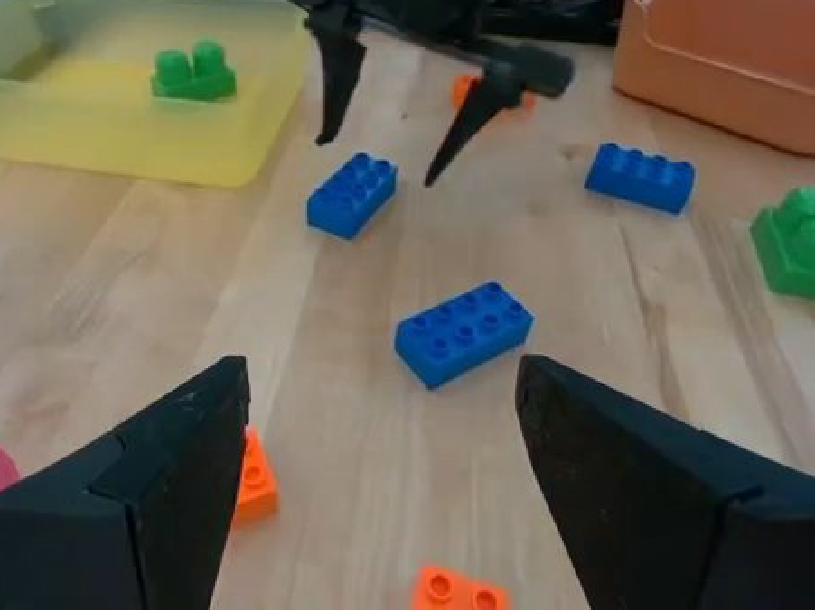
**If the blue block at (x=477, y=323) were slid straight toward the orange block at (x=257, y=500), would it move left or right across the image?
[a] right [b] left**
[b]

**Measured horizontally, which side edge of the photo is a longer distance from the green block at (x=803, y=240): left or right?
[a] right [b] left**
[b]

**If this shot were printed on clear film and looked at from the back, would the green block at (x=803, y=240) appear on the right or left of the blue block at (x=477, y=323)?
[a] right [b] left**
[b]

